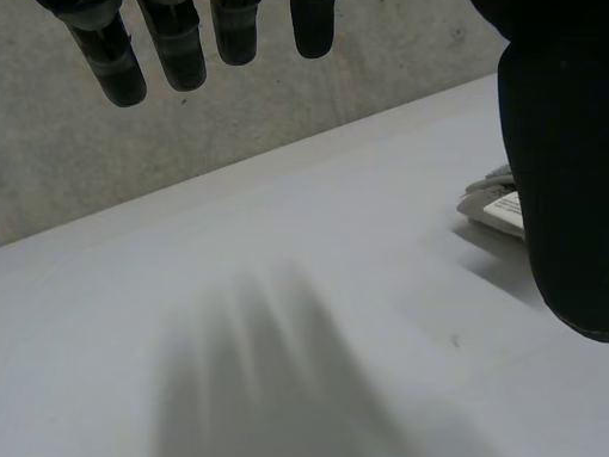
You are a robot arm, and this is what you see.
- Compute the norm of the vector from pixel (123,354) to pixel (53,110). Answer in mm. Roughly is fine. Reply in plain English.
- I get 397 mm.
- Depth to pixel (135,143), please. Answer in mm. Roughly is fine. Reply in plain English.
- Somewhere near 633 mm.
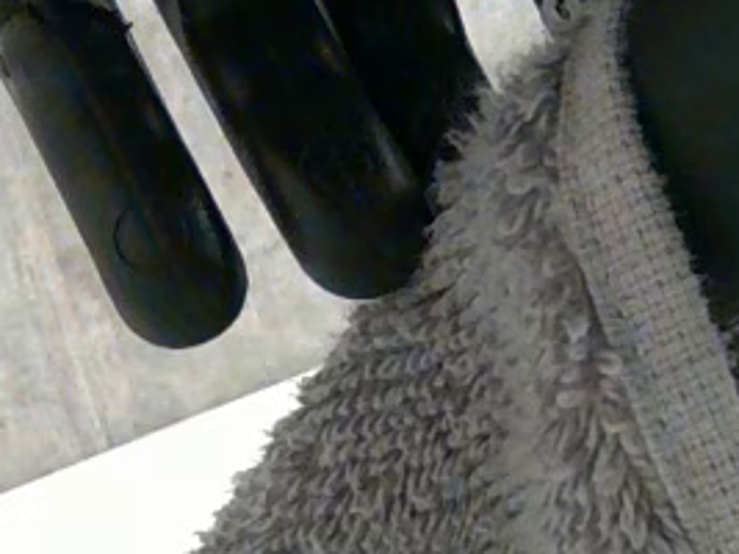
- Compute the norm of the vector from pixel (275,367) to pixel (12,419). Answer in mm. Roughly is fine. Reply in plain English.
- I get 161 mm.
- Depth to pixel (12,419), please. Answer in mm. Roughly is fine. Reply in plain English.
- Somewhere near 646 mm.
